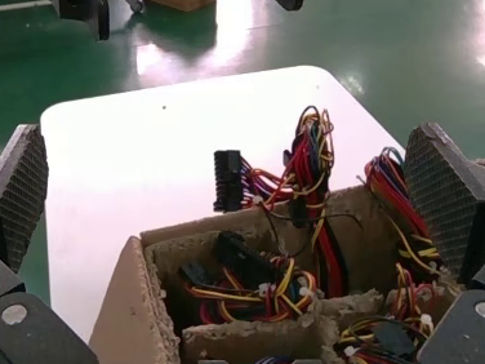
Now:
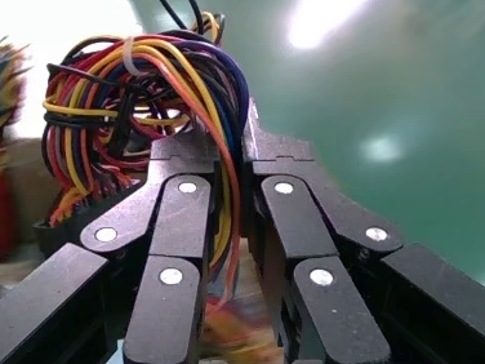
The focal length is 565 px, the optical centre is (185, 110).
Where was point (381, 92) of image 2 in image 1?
out of view
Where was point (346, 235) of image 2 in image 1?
on the gripper
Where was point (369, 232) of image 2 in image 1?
on the gripper
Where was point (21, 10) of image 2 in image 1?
[242, 104]
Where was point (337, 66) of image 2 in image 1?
out of view
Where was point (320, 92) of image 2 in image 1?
out of view
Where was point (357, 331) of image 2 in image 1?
on the gripper
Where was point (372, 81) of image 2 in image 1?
out of view
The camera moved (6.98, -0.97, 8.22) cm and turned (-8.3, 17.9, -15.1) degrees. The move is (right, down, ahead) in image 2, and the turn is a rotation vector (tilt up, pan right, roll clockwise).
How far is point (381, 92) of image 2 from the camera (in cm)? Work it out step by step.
Same point in image 1: out of view, so can't triangulate
Depth ≈ 243.2 cm
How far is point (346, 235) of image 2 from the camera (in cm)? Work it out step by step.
Same point in image 1: it moves with the camera, so can't triangulate
Depth ≈ 9.8 cm
